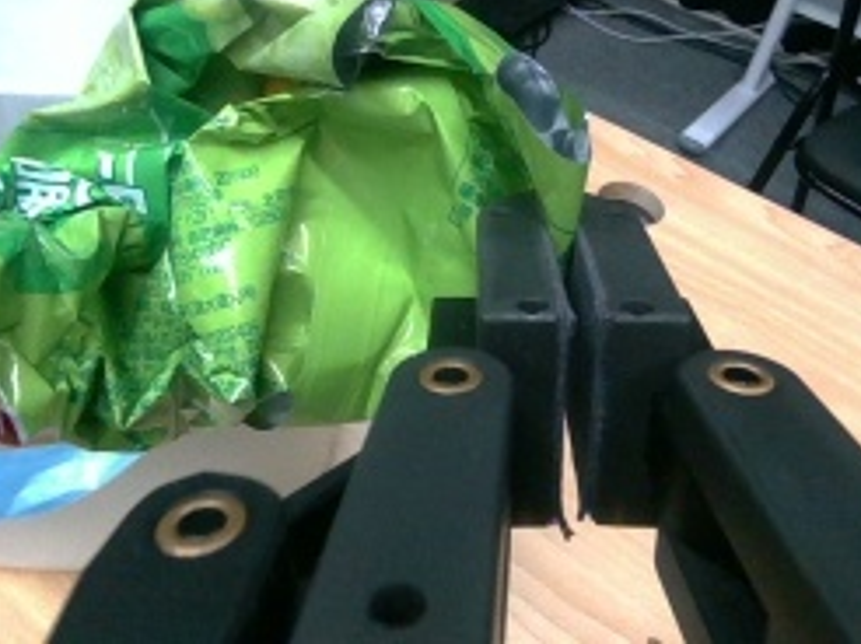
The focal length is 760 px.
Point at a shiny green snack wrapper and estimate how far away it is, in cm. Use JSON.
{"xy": [201, 260], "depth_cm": 9.6}
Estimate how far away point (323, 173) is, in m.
0.109
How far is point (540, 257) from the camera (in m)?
0.090
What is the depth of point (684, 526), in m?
0.075
